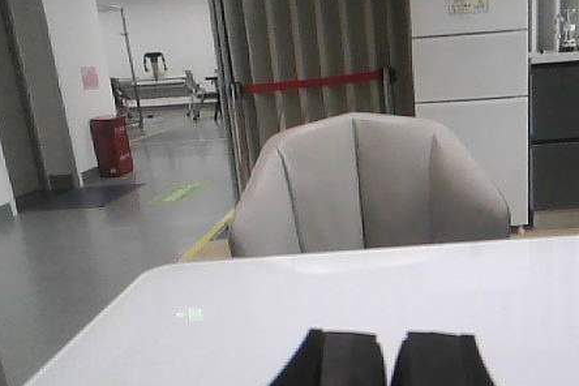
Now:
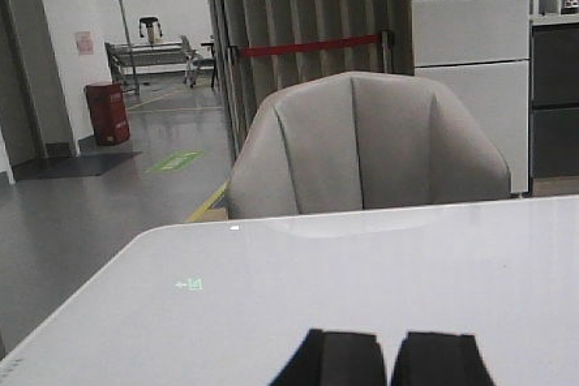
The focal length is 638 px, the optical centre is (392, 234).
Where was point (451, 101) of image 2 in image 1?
[452, 140]
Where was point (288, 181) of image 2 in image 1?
[291, 219]
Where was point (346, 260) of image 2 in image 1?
[348, 300]
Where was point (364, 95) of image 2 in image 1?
[366, 136]
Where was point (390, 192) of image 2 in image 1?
[392, 229]
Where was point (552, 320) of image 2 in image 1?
[553, 363]
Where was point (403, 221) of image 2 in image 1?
[405, 260]
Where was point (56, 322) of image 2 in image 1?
[61, 362]
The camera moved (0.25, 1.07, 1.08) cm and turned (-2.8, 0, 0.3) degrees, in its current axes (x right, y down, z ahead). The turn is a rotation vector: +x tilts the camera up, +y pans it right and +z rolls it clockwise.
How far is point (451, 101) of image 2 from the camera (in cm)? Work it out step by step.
Match in image 1: (452, 140)
Lens distortion: small
Without the rotation = (452, 140) rotated by (2.8, 0, -0.3) degrees = (452, 108)
Disparity in y = 108 − 101 = 7 px, too small to triangulate
Depth ≈ 116.1 cm
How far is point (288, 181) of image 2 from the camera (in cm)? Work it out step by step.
Match in image 1: (291, 219)
Lens distortion: small
Without the rotation = (291, 219) rotated by (2.8, 0, -0.3) degrees = (291, 188)
Disparity in y = 188 − 181 = 7 px, too small to triangulate
Depth ≈ 112.3 cm
